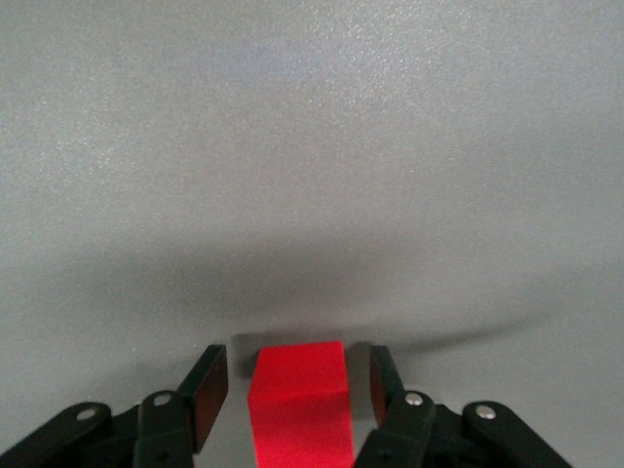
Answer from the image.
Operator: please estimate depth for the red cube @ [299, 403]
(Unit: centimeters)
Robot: 13 centimeters.
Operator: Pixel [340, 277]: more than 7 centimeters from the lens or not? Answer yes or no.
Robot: Yes.
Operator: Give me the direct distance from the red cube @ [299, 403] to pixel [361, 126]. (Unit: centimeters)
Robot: 10 centimeters.
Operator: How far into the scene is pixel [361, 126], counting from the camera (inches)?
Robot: 6 inches.
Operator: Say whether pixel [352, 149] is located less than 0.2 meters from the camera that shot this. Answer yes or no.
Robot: Yes.
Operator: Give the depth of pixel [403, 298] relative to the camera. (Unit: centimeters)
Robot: 16 centimeters.
